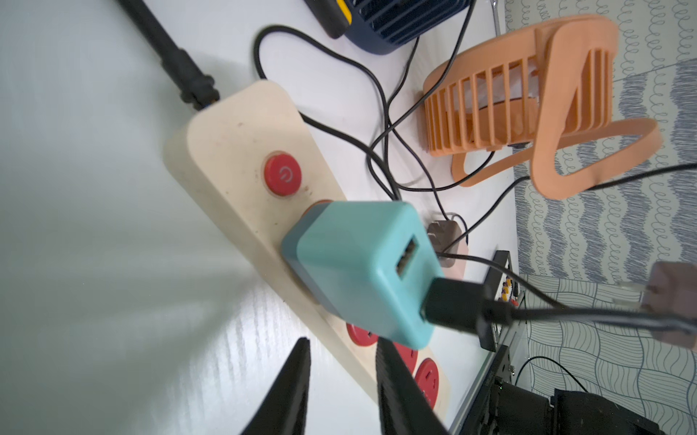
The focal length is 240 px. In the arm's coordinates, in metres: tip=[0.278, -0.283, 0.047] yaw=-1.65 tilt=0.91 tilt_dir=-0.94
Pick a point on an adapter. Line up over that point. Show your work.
Adapter: at (357, 249)
Spot straight below the gripper: (286, 321)
Error right in the picture ≈ -0.021 m, after correcting for the viewing angle (in raw pixels, the point is right of the landing spot)
Error up in the picture ≈ 0.038 m
Picture right, in the arm's axes = (cos(yaw), sin(yaw)) = (cos(-1.65), sin(-1.65)) = (-0.079, -0.997)
Picture up, in the arm's axes = (-sin(yaw), cos(yaw)) = (0.997, -0.079)
Move = error right × picture right + error up × picture up = -0.021 × (-0.079, -0.997) + 0.038 × (0.997, -0.079) = (0.040, 0.018) m
New position = tip + move = (0.278, -0.283) + (0.040, 0.018) = (0.318, -0.265) m
Distance to move = √(0.040² + 0.018²) = 0.044 m
Already lined up (within 0.02 m)? 0.044 ≥ 0.02, so no
